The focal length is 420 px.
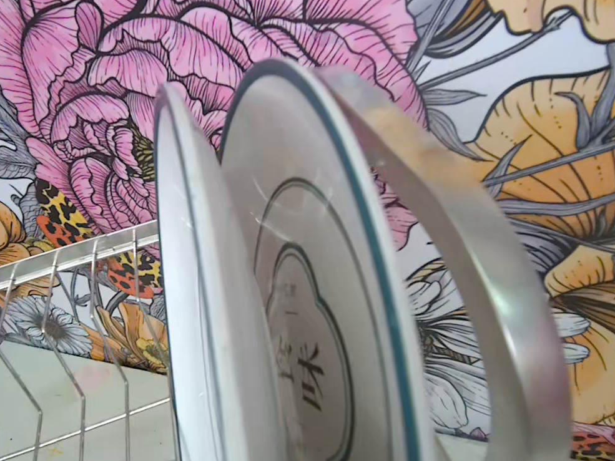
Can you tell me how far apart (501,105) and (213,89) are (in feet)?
0.591

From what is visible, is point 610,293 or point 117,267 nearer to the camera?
point 610,293

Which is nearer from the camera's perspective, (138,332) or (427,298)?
(427,298)

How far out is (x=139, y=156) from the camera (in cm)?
33.8

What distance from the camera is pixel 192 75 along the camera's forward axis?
0.288 meters

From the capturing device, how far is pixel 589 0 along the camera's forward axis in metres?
0.224

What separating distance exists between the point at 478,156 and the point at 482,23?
74 mm

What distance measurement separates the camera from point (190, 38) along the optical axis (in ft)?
0.896

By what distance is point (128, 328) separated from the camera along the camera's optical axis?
1.657 feet

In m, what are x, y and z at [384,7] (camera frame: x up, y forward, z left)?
(0.112, 0.242, -0.041)

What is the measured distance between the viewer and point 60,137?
1.127ft

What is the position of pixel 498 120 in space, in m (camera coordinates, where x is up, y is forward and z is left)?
(0.060, 0.265, -0.112)

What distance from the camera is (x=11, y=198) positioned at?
40.4 cm

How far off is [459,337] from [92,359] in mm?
496

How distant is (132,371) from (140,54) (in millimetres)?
421

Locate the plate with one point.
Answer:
(203,322)

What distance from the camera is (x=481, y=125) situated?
26.9cm

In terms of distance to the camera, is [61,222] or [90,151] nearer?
[90,151]
